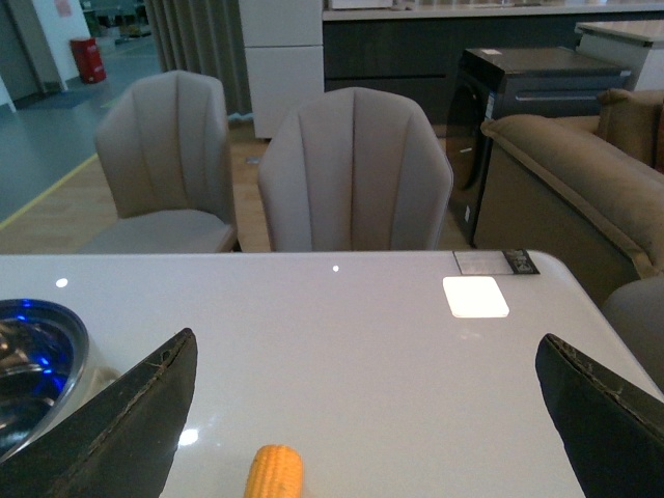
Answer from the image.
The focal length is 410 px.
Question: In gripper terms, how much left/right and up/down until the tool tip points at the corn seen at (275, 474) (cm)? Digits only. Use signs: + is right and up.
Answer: (-5.9, -28.5)

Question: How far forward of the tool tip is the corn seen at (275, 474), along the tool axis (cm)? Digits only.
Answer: 14.3

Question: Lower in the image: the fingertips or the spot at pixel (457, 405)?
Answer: the spot at pixel (457, 405)

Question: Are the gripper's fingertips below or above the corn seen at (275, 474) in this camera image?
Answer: above

